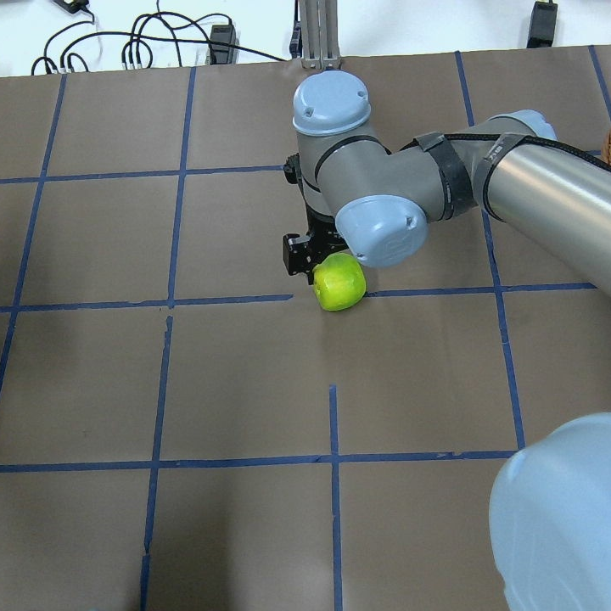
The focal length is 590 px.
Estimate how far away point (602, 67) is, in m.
1.036
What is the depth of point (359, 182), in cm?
54.3
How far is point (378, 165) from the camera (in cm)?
54.9
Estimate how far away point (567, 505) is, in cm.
22.0
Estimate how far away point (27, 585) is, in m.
0.743
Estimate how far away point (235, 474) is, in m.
0.784
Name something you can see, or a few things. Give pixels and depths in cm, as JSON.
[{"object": "aluminium frame post", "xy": [318, 19], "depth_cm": 97.4}]
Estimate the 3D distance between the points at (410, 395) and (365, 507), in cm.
16.2
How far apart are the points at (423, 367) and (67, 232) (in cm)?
59.9
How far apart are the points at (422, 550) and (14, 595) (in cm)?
51.2
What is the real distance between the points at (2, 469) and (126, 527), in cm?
19.4
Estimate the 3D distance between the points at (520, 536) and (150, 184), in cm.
87.3
